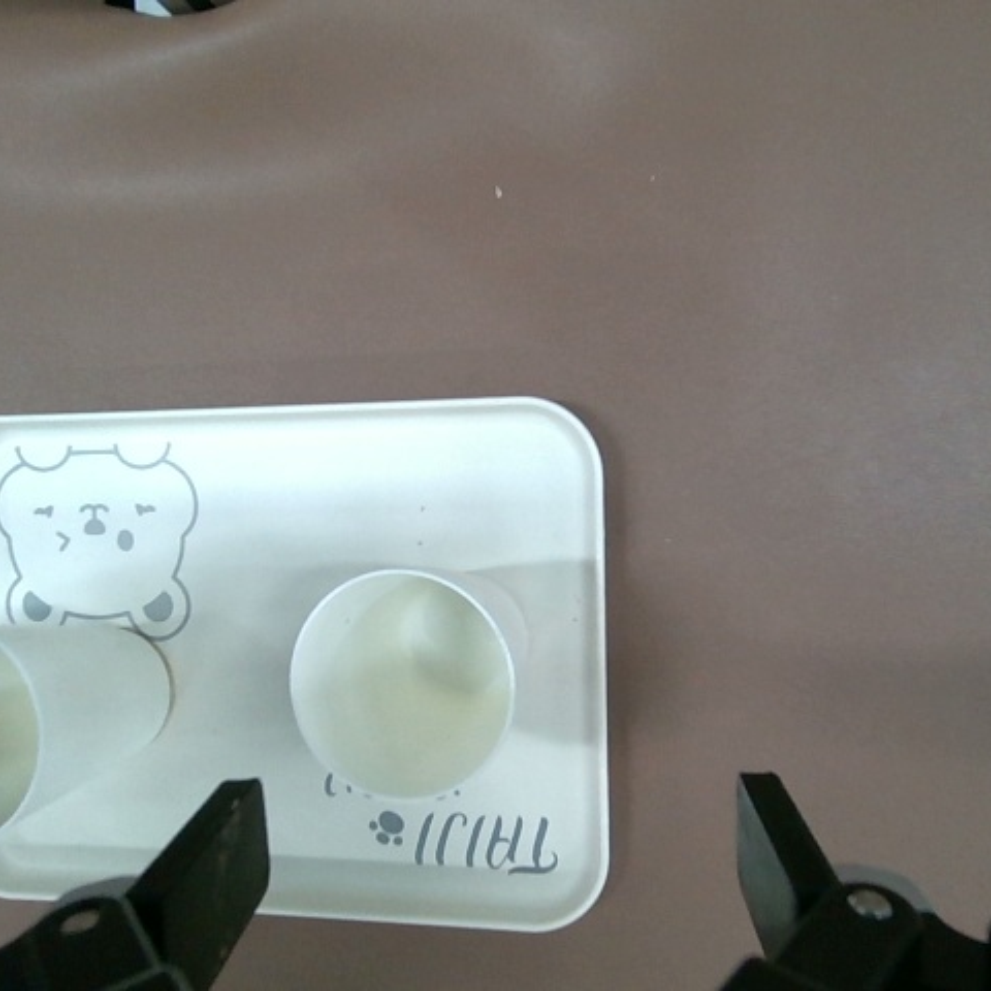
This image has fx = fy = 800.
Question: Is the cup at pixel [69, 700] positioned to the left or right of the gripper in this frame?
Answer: Left

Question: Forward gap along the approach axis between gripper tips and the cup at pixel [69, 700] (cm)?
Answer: About 13.5 centimetres

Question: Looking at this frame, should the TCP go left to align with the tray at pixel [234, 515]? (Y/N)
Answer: Y

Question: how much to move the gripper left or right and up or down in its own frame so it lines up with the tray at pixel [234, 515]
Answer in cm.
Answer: Left: 13.0 centimetres, up: 3.0 centimetres

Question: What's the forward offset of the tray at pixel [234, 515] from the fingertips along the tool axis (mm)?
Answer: About 197 millimetres

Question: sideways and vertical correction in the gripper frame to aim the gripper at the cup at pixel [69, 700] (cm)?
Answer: Left: 17.2 centimetres, down: 3.2 centimetres

